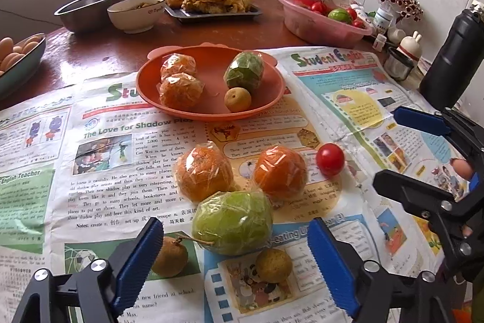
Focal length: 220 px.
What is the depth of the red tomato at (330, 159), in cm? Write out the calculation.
Physical span: about 2.9 cm
Edge pixels: (323, 144), (337, 174)
Span in pixels = sqrt((337 - 323)^2 + (174 - 144)^2) = 33 px
Distance = focal length * physical span / span in pixels = 220 * 2.9 / 33 = 19.3 cm
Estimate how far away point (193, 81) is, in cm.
18.8
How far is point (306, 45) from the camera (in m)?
0.36
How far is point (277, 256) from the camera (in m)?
0.13
